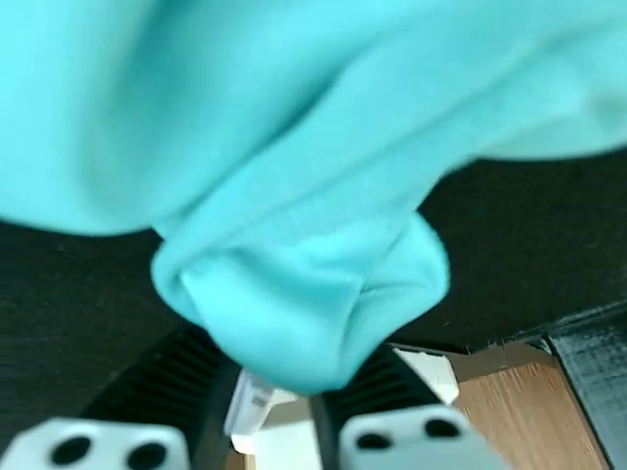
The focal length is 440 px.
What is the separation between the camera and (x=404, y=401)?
0.279ft

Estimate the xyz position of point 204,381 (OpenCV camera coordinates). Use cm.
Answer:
(-2.0, 3.1, 9.1)

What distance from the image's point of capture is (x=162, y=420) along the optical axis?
80 mm

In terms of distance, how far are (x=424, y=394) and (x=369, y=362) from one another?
0.015 meters

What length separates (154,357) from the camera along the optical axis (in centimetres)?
9.3

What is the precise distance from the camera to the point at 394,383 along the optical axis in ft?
0.295

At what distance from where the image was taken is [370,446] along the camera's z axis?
0.252 ft

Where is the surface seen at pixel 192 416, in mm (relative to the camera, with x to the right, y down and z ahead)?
(-20, 35, 83)

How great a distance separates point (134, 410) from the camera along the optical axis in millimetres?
80

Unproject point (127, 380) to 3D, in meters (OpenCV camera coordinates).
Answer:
(-0.034, 0.029, 0.086)

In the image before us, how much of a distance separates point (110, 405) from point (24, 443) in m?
0.014

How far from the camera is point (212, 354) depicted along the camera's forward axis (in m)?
0.100

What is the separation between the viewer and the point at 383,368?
0.311 ft

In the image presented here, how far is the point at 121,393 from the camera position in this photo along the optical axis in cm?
8.3
